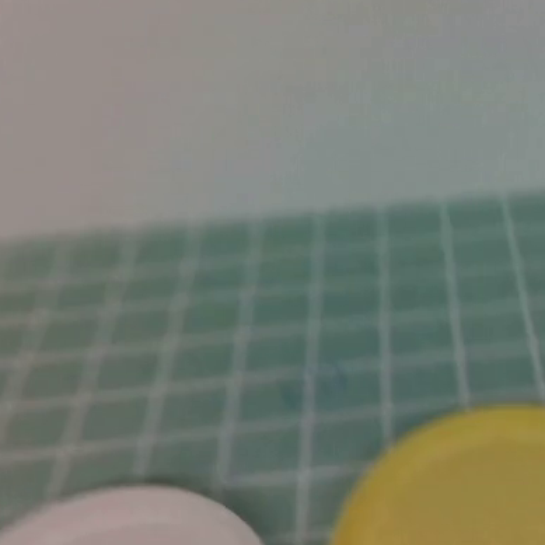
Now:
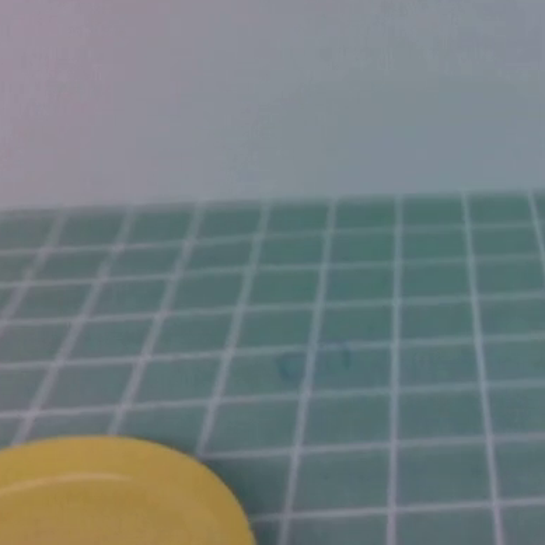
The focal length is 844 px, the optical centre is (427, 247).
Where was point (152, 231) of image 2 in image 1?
[151, 254]
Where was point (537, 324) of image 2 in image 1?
[512, 335]
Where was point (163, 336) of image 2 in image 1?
[172, 366]
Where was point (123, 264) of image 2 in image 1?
[129, 290]
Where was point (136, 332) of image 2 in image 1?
[148, 362]
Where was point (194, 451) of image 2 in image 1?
[210, 482]
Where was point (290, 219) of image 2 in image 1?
[280, 235]
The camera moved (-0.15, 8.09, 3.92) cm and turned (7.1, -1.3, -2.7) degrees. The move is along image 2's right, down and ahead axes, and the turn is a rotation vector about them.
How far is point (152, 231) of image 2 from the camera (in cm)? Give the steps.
In image 1: (151, 254)
Lens distortion: small
Corrected for the turn = (151, 254) rotated by (-7.1, 1.3, 2.7) degrees = (168, 346)
Parallax in y = 346 - 231 = 115 px
Pixels from centre = 346 - 247 = 99 px
Depth = (focal length * move down - pixels from centre * move ahead) / parallax = (844 * 8.09 - 99 * 3.92) / 115 = (6827.96 - 388.08) / 115 = 6439.88 / 115 = 56.0 cm
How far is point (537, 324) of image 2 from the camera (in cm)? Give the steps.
In image 1: (512, 335)
Lens distortion: small
Corrected for the turn = (512, 335) rotated by (-7.1, 1.3, 2.7) degrees = (527, 448)
Parallax in y = 448 - 324 = 124 px
Pixels from centre = 448 - 247 = 201 px
Depth = (focal length * move down - pixels from centre * move ahead) / parallax = (844 * 8.09 - 201 * 3.92) / 124 = (6827.96 - 787.92) / 124 = 6040.04 / 124 = 48.7 cm
